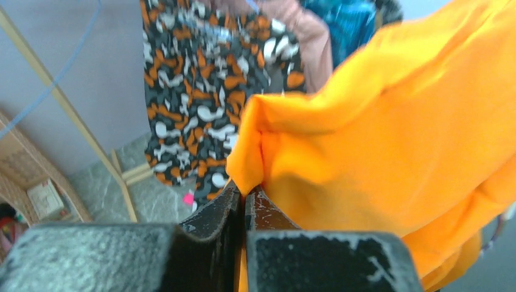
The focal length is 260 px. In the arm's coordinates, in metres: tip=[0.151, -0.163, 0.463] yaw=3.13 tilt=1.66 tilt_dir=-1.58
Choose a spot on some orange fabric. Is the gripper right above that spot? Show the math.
Orange fabric: at (382, 156)
Going straight down, the gripper lands at: (246, 178)
Gap right in the picture ≈ 0.065 m
Gap up in the picture ≈ -0.008 m (measured in the arm's xy plane; from this camera angle, the point appears above the landing spot)
Picture right, in the arm's axes = (cos(yaw), sin(yaw)) = (cos(3.13), sin(3.13)) = (-1.000, 0.012)
Picture up, in the arm's axes = (-sin(yaw), cos(yaw)) = (-0.012, -1.000)
Move = gap right × picture right + gap up × picture up = 0.065 × (-1.000, 0.012) + (-0.008) × (-0.012, -1.000) = (-0.065, 0.009) m
Goal = tip + move = (0.151, -0.163) + (-0.065, 0.009) = (0.086, -0.154) m
Distance to move = √((-0.065)² + 0.009²) = 0.066 m
Lined up (within 0.02 m)? 0.066 ≥ 0.02, so no
